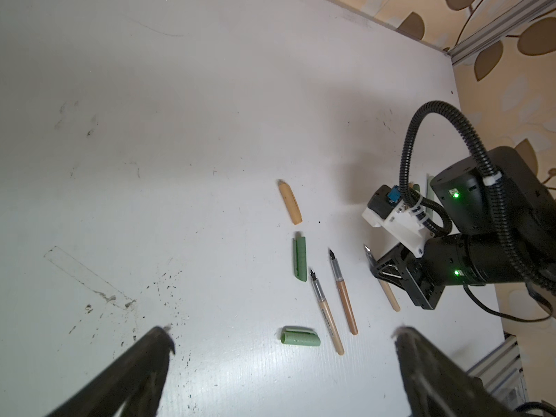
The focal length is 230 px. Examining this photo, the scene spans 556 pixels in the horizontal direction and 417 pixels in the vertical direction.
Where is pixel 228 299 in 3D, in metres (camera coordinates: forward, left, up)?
(0.282, 0.059, -0.102)

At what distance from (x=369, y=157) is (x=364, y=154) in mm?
14

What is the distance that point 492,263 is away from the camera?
0.767 ft

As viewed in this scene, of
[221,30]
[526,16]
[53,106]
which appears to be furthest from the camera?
[526,16]

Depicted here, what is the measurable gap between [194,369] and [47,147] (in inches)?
10.05

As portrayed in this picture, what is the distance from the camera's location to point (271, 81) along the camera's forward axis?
352mm

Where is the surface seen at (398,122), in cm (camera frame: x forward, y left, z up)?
(48.1, -25.4, 16.9)

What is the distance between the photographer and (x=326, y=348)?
1.090 feet

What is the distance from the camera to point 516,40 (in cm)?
55.8

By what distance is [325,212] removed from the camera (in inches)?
14.32

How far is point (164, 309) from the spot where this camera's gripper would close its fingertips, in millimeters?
206

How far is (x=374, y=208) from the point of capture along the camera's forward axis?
1.008ft

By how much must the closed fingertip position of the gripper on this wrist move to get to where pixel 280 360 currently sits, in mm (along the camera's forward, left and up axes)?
(206, -2, -132)

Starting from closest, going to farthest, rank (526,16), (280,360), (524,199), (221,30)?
(524,199), (280,360), (221,30), (526,16)

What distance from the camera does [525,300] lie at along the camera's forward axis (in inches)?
22.20

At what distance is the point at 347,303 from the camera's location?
13.73 inches

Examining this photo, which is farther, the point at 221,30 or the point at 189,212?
the point at 221,30

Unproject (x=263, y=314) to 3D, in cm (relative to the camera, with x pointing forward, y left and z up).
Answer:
(29.8, 1.8, -12.7)

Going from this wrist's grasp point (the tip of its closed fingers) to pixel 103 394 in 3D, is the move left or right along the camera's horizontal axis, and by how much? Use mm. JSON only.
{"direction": "left", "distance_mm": 49}

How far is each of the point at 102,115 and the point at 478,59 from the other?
881 millimetres

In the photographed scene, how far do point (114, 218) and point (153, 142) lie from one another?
0.287ft

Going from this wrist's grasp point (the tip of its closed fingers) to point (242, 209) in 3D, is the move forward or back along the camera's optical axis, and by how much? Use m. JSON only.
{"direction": "forward", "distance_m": 0.211}

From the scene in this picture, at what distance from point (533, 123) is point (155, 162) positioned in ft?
2.66

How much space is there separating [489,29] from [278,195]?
717 millimetres

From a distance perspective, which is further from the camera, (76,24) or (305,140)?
(305,140)

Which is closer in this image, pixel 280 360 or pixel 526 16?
pixel 280 360

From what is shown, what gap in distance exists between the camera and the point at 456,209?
0.782 feet
